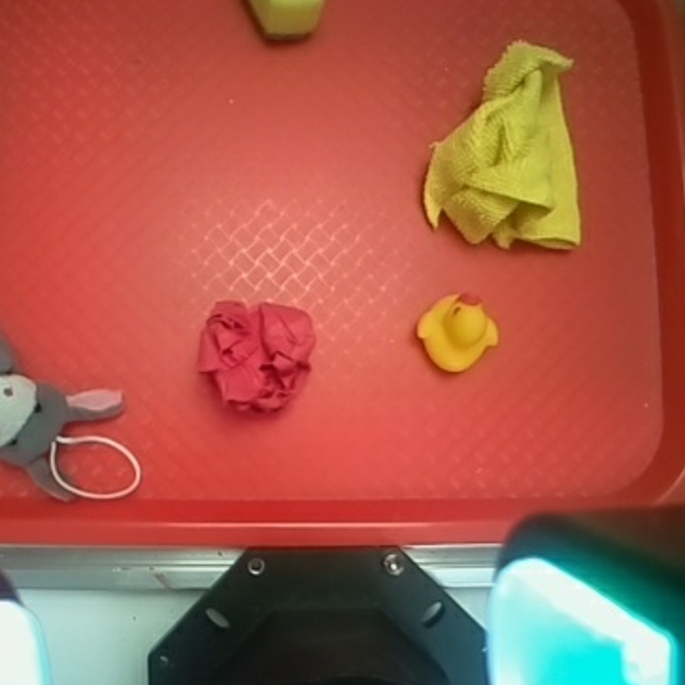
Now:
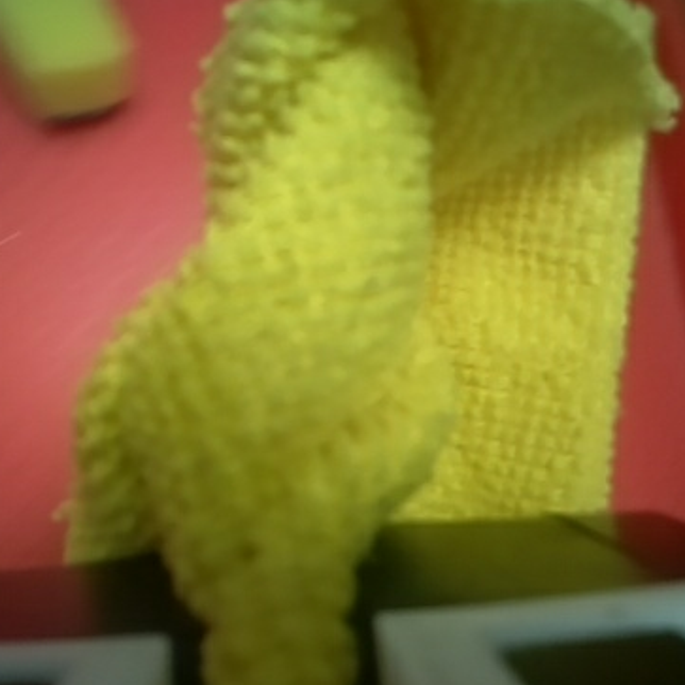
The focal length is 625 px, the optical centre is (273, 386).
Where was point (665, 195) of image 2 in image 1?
[647, 133]
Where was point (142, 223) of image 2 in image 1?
[313, 103]
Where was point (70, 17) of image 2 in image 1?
out of view
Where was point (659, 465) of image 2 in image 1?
[619, 305]
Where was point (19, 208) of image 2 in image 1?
[244, 84]
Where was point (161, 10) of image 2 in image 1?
out of view
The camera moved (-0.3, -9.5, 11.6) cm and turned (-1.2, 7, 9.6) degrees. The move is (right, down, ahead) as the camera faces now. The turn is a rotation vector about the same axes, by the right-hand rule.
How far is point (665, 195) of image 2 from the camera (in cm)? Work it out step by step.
Match in image 1: (647, 133)
Lens distortion: too large to triangulate
Depth by eye: about 19.3 cm
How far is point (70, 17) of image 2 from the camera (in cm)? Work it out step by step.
Match in image 1: out of view, so can't triangulate
Depth by eye: about 15.7 cm
